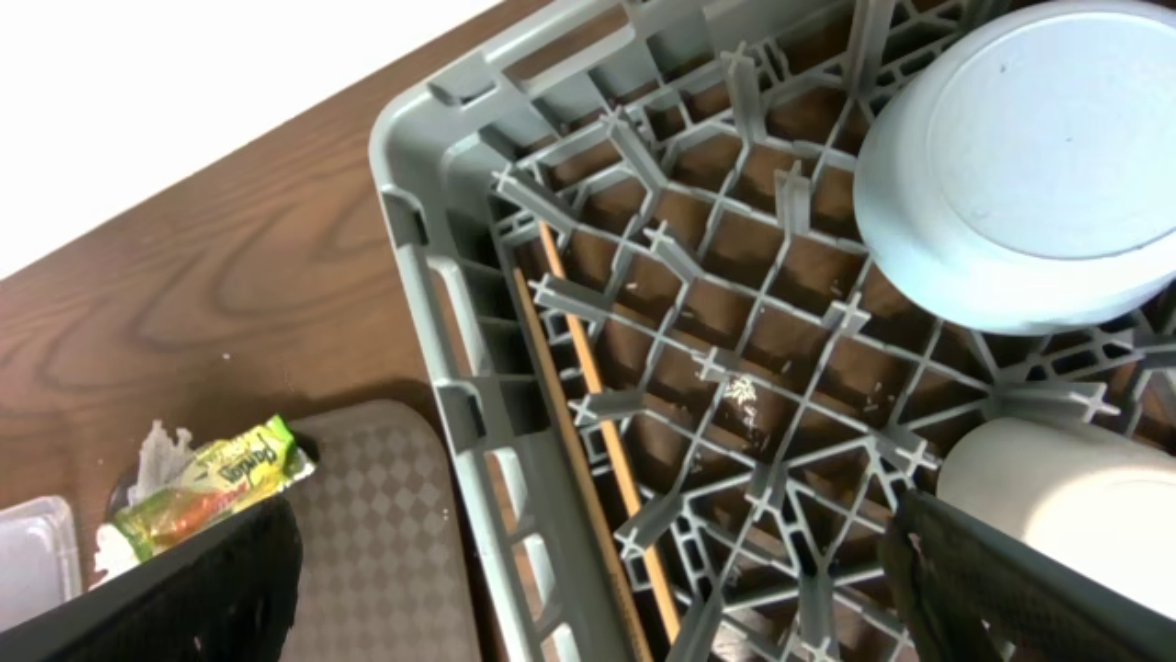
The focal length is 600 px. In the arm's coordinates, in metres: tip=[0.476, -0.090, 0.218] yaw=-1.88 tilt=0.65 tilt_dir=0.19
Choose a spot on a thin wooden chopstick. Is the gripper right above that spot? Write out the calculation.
Thin wooden chopstick: at (664, 596)
Spot straight below the gripper: (731, 453)
Offset right in the picture ≈ -0.033 m
Offset up in the picture ≈ -0.069 m
Picture right, in the arm's axes = (cos(yaw), sin(yaw)) = (cos(-1.88), sin(-1.88)) = (-0.304, -0.953)
Picture up, in the arm's axes = (-sin(yaw), cos(yaw)) = (0.953, -0.304)
Move = offset right × picture right + offset up × picture up = -0.033 × (-0.304, -0.953) + (-0.069) × (0.953, -0.304) = (-0.056, 0.052) m
New position = tip + move = (0.476, -0.090) + (-0.056, 0.052) = (0.420, -0.038) m
Length of the move = √((-0.056)² + 0.052²) = 0.076 m
Lined up (within 0.02 m)? 0.076 ≥ 0.02, so no
